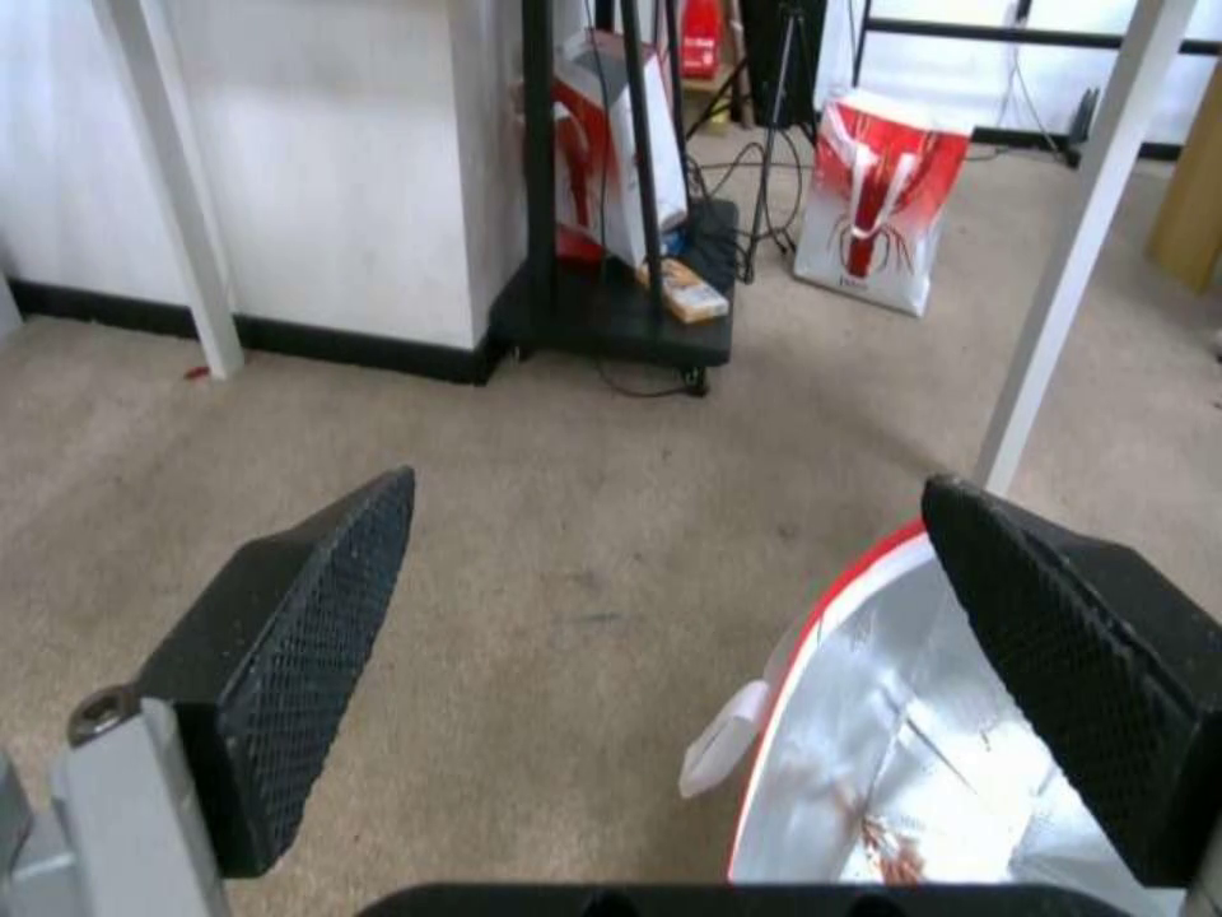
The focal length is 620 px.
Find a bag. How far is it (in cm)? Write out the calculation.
Pixel: (889, 163)
Edge pixels: (811, 182), (941, 217)
Span in pixels = √((941 − 811)² + (217 − 182)²) = 135 px
Real span ≈ 26.4 cm
Depth = focal length × real span / span in pixels = 620 × 26.4 / 135 = 121.2 cm
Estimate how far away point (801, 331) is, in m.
1.24
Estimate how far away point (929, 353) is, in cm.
121.0
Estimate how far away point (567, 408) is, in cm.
101.1
